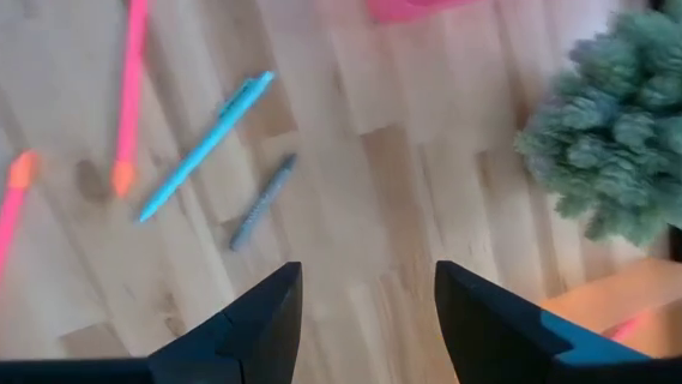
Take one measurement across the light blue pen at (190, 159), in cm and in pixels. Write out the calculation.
True span ≈ 14.2 cm
Edges: (139, 216), (269, 71)
Span in the image = sqrt((269 - 139)^2 + (216 - 71)^2) = 195 px
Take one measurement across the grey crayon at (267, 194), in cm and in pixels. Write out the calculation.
True span ≈ 8.8 cm
Edges: (232, 248), (295, 154)
Span in the image = sqrt((295 - 232)^2 + (248 - 154)^2) = 113 px
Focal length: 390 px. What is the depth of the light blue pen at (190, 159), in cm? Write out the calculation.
Depth = focal length * true span / span in the image = 390 * 14.2 / 195 = 28.4 cm
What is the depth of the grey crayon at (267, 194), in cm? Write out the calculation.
Depth = focal length * true span / span in the image = 390 * 8.8 / 113 = 30.4 cm
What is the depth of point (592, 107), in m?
0.225
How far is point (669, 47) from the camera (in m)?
0.220
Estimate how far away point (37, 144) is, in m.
0.262
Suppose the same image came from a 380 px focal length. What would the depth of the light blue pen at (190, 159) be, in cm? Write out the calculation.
Depth = focal length * true span / span in the image = 380 * 14.2 / 195 = 27.7 cm
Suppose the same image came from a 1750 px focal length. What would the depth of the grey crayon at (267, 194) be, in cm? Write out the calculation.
Depth = focal length * true span / span in the image = 1750 * 8.8 / 113 = 136.3 cm
